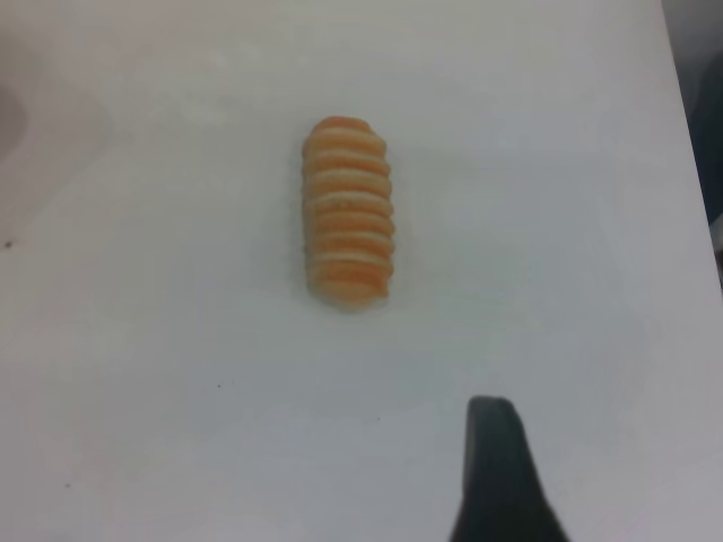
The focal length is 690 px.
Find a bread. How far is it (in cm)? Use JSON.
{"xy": [348, 211], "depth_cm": 46.2}
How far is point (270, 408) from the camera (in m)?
0.44
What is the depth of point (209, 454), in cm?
42.7
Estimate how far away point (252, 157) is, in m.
0.52
